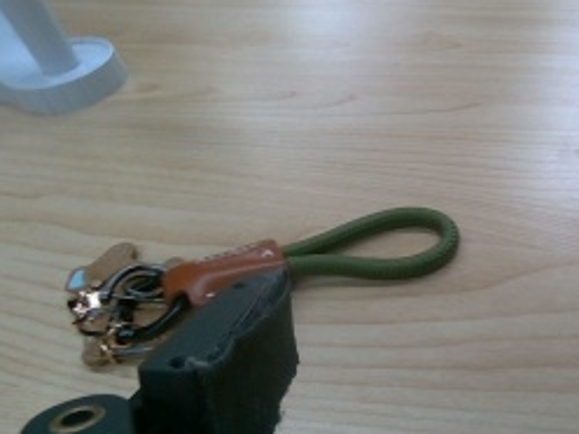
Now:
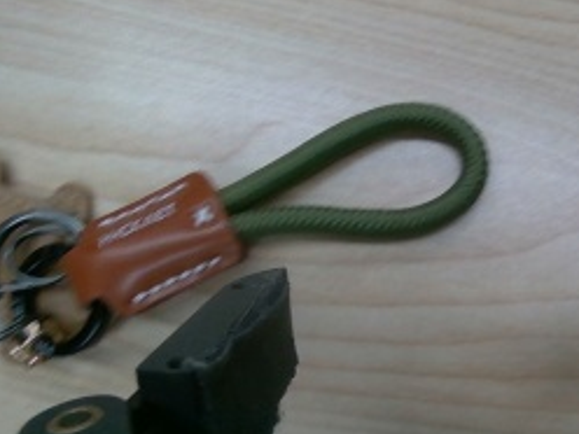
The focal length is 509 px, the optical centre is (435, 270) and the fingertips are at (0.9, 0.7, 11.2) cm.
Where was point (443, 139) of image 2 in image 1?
[428, 226]
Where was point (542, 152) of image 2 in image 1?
[495, 235]
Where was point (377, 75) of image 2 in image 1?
[389, 202]
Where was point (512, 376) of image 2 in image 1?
[482, 367]
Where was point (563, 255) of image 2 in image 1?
[516, 289]
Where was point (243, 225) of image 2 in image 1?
[292, 261]
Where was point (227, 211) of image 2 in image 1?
[283, 254]
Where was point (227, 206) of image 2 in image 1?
[284, 253]
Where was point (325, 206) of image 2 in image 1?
[349, 256]
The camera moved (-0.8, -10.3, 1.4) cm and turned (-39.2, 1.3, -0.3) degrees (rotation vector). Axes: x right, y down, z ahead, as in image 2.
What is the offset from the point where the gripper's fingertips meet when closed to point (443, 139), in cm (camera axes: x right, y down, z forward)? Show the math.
Same point in image 1: (428, 226)
Lens distortion: small
Corrected for the turn = (428, 226) rotated by (39.2, -1.3, 0.3) degrees = (412, -224)
Shift in y = -224 − 139 = -363 px
Pixels from centre = -224 − 270 = -494 px
Depth = (focal length × move down − pixels from centre × move ahead) / shift = (509 × (-10.3) − (-494) × 1.4) / (-363) = (-5242.7 − (-691.6)) / (-363) = -4551.1 / (-363) = 12.5 cm
Right of the camera = (x − centre x) × depth / focal length = (443 − 435) × 12.5 / 509 = 0.2 cm
Down from the camera = (y − centre y) × depth / focal length = (139 − 270) × 12.5 / 509 = -3.2 cm
From the fingertips = (right, down, depth) − fingertips = (0.2, -3.2, 12.5) − (0.9, 0.7, 11.2) = (-0.7, -3.9, 1.3) cm
Would closing now pinch that exact spot? no
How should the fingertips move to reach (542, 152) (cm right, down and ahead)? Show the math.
Same point in image 1: (495, 235)
Lens distortion: small
Corrected for the turn = (495, 235) rotated by (39.2, -1.3, 0.3) degrees = (504, -205)
Shift in y = -205 − 152 = -357 px
Pixels from centre = -205 − 270 = -475 px
Depth = (focal length × move down − pixels from centre × move ahead) / shift = (509 × (-10.3) − (-475) × 1.4) / (-357) = (-5242.7 − (-665)) / (-357) = -4577.7 / (-357) = 12.8 cm
Right of the camera = (x − centre x) × depth / focal length = (542 − 435) × 12.8 / 509 = 2.7 cm
Down from the camera = (y − centre y) × depth / focal length = (152 − 270) × 12.8 / 509 = -3.0 cm
From the fingertips = (right, down, depth) − fingertips = (2.7, -3.0, 12.8) − (0.9, 0.7, 11.2) = (1.8, -3.7, 1.6) cm
Would closing now pinch that exact spot? no
